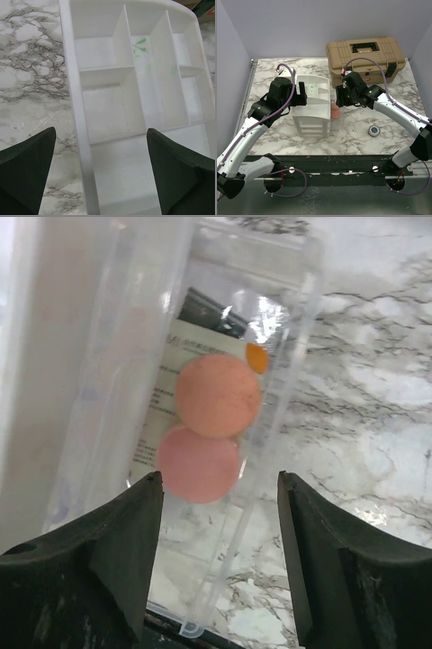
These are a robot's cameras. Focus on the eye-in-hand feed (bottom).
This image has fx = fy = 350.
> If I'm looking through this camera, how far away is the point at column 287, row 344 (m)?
0.292m
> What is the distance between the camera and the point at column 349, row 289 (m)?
0.273m
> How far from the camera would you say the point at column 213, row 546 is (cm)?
34.1cm
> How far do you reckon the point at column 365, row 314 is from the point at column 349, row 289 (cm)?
2.3cm
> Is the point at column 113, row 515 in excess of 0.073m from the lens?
yes
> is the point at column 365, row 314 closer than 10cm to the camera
no
